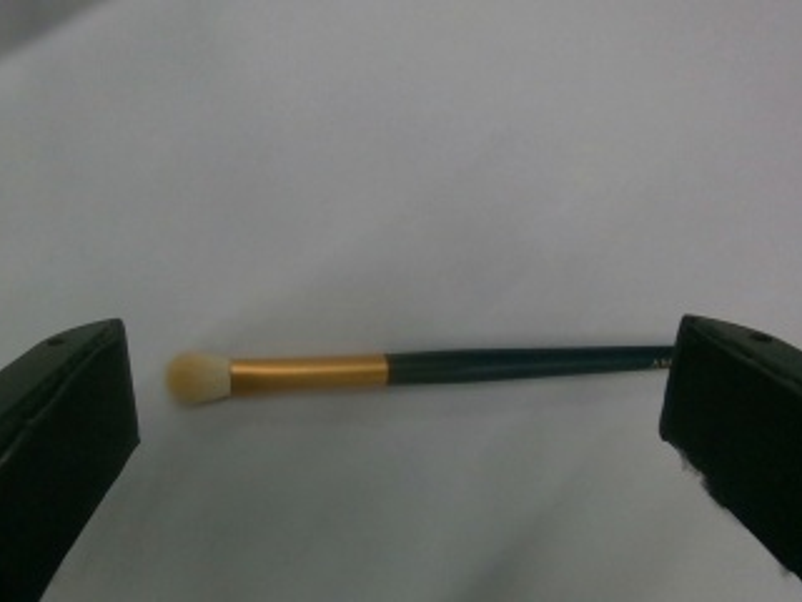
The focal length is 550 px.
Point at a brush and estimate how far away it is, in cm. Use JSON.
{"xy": [204, 377], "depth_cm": 12.3}
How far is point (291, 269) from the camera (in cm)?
13.1
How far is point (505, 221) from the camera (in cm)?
14.3
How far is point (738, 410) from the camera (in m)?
0.068
